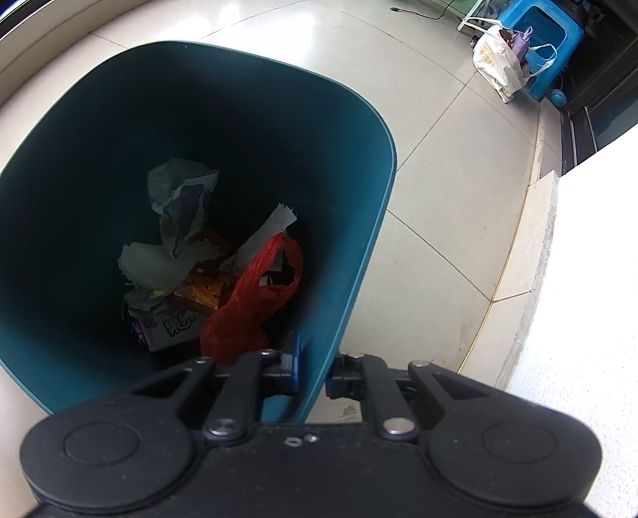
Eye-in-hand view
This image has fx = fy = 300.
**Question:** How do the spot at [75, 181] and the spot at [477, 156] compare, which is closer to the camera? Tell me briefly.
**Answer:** Should be the spot at [75, 181].

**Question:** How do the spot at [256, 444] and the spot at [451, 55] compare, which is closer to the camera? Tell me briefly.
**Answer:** Should be the spot at [256, 444].

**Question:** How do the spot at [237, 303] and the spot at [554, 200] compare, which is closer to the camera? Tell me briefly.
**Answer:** Should be the spot at [237, 303].

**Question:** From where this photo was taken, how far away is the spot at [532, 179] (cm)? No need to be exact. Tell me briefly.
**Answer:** Around 55 cm.

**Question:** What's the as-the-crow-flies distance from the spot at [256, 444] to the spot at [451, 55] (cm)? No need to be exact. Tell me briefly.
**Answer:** 107 cm or so.

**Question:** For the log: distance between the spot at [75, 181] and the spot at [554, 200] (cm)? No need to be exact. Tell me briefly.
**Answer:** Around 71 cm, point to point.

